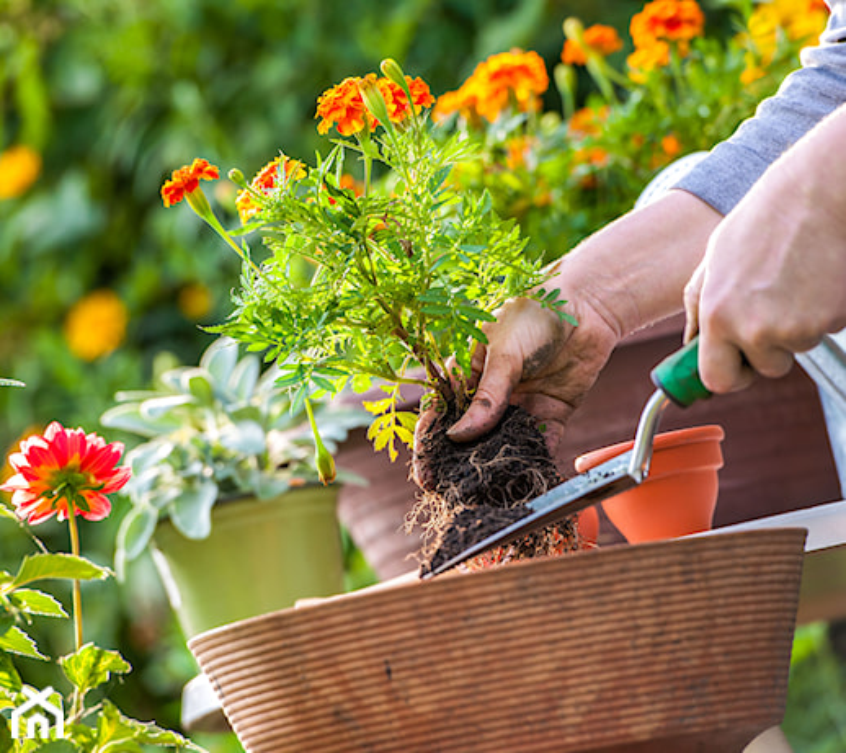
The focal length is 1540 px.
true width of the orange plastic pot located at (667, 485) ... 9 cm
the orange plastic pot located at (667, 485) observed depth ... 98 cm
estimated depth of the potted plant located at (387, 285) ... 91 cm
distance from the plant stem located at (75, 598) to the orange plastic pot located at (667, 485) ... 38 cm
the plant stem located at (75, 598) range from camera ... 95 cm
